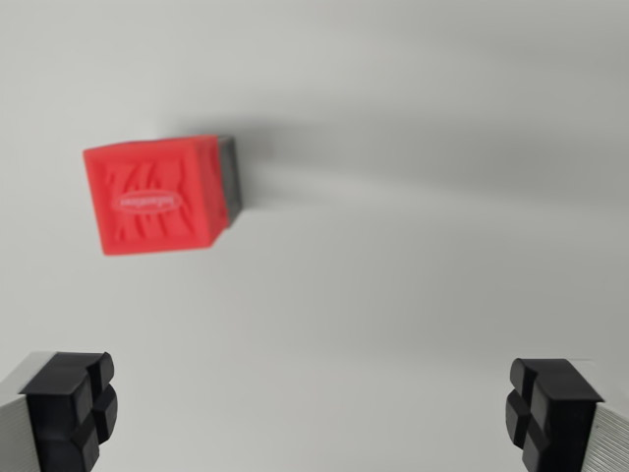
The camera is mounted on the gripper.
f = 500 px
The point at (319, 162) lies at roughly 0.346 m from the camera.
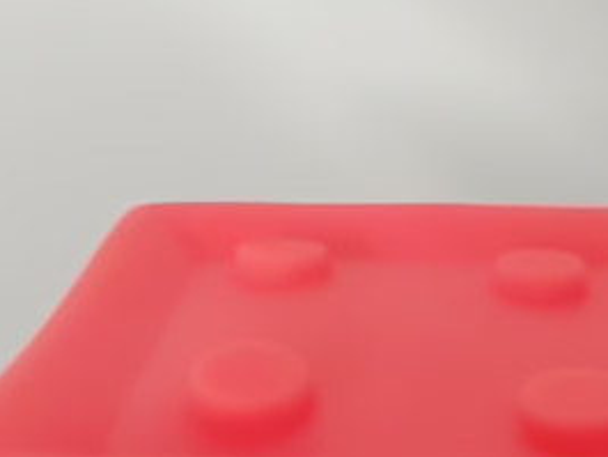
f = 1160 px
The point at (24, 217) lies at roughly 0.195 m from the camera.
